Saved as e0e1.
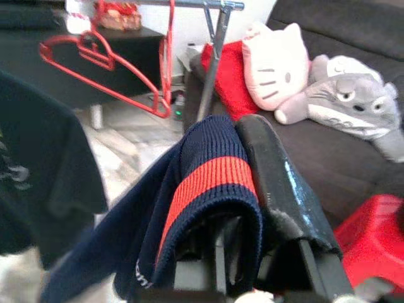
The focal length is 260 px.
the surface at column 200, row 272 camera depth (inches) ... 3
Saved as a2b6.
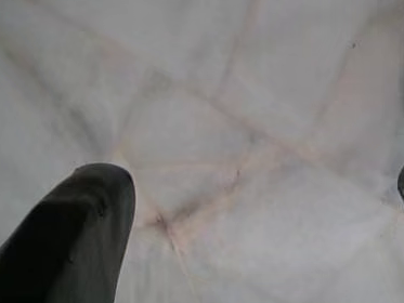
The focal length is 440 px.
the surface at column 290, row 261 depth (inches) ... 26
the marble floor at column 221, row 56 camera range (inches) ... 24
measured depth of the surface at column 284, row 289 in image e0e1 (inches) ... 3
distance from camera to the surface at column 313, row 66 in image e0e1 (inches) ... 40
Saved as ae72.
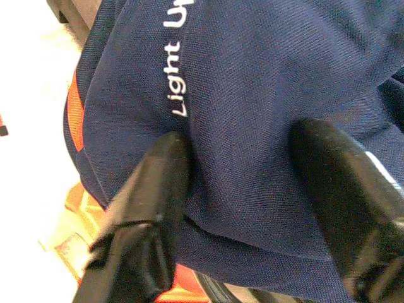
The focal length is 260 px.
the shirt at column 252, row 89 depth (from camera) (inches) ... 3
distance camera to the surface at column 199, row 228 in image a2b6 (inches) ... 27
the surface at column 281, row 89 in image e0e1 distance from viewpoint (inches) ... 38
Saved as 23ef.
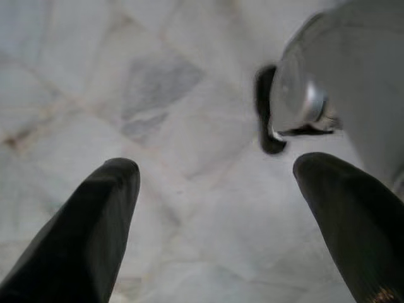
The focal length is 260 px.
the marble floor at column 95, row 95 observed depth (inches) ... 25
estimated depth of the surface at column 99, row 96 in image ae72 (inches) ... 5
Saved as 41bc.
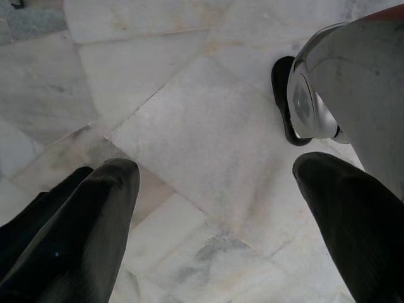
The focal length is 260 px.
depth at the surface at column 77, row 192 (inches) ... 3
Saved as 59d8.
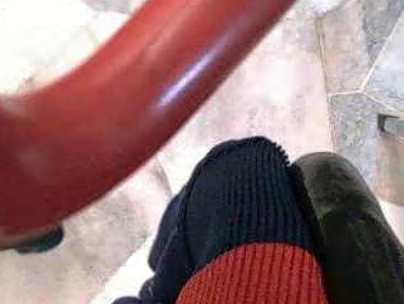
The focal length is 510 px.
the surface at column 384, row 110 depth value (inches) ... 32
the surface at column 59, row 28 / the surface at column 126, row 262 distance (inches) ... 16
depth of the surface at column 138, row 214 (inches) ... 28
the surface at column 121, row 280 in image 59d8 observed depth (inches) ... 27
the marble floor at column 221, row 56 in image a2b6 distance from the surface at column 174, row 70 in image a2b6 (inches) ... 3
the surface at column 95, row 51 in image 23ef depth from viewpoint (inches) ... 24
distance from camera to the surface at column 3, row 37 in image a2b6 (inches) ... 27
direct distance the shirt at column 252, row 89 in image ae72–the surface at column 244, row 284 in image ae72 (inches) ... 3
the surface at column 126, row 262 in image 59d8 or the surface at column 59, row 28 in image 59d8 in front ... surface at column 126, row 262 in image 59d8
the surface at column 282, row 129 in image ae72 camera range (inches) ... 4
